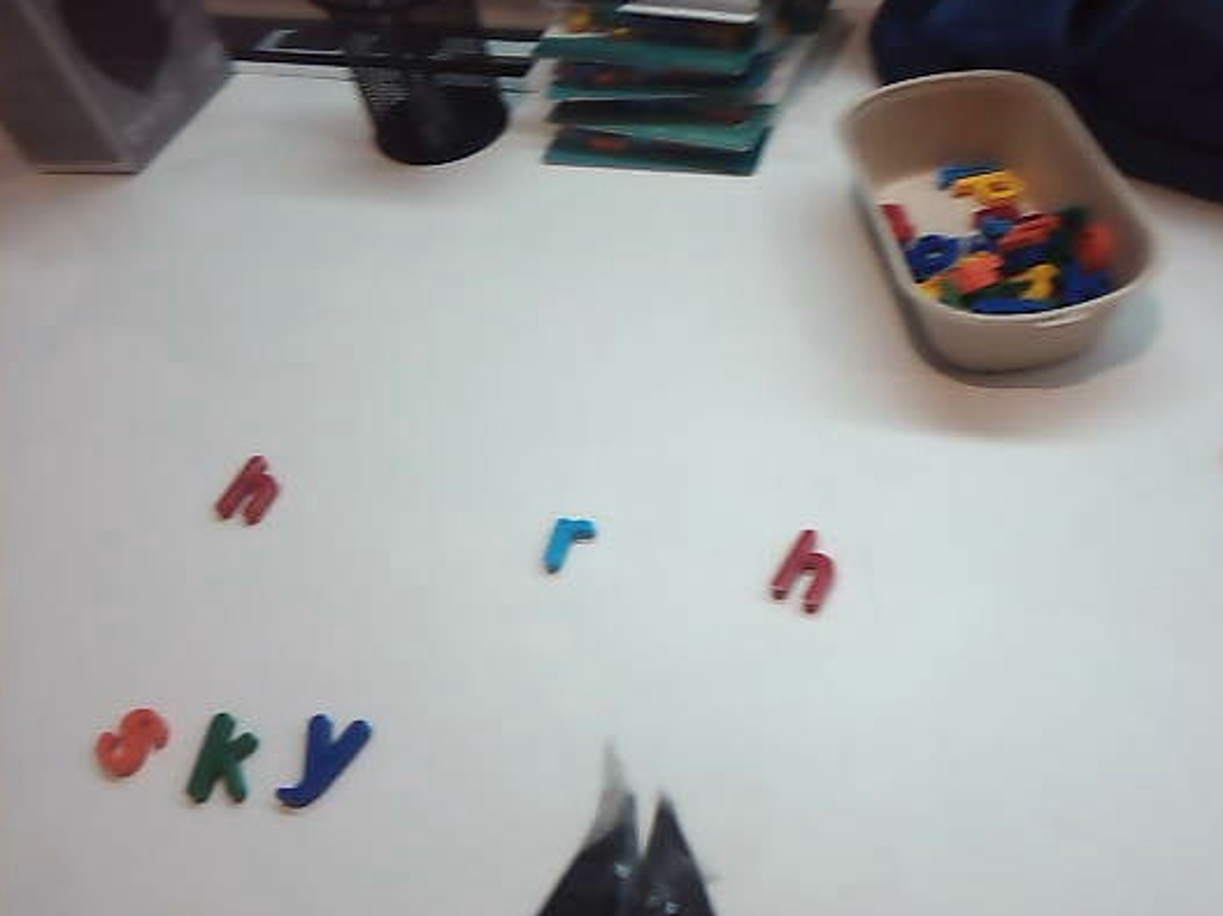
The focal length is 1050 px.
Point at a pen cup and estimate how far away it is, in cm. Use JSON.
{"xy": [403, 10], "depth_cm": 56.8}
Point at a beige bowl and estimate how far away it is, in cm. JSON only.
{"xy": [919, 126], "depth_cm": 56.4}
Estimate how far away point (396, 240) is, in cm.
59.1
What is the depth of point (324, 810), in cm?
36.8
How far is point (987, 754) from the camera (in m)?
0.36
